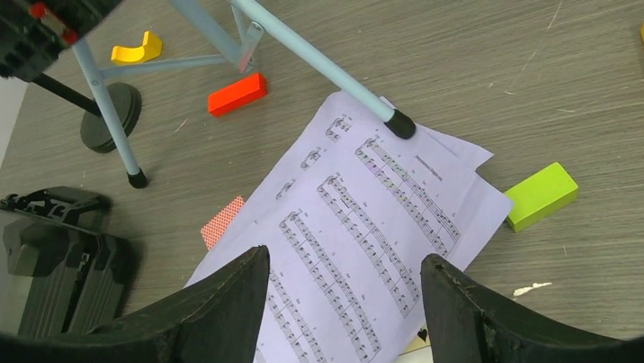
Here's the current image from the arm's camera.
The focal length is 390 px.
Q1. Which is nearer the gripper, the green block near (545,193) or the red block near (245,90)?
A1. The green block.

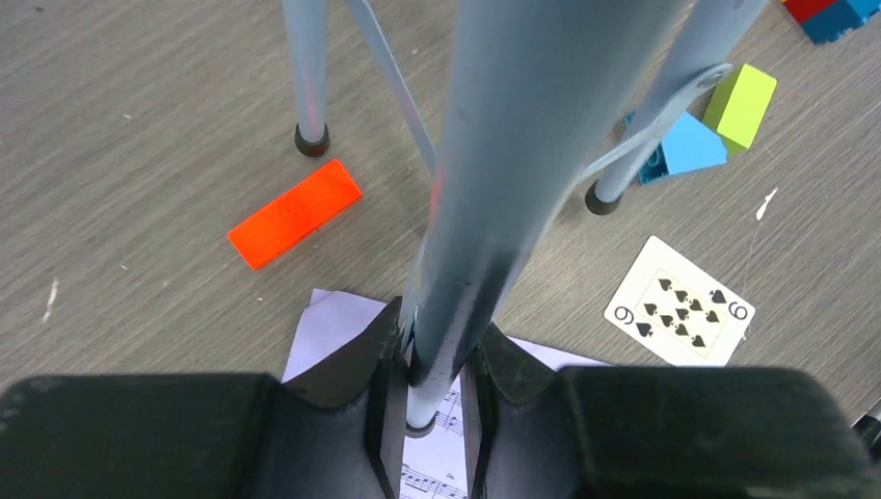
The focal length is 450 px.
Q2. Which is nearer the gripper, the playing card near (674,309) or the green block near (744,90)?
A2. The playing card.

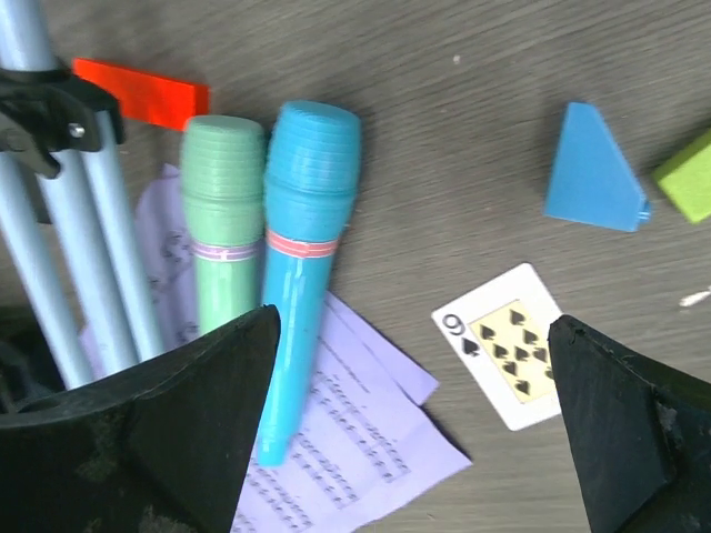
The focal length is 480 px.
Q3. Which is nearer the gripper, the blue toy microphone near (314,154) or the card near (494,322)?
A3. The blue toy microphone.

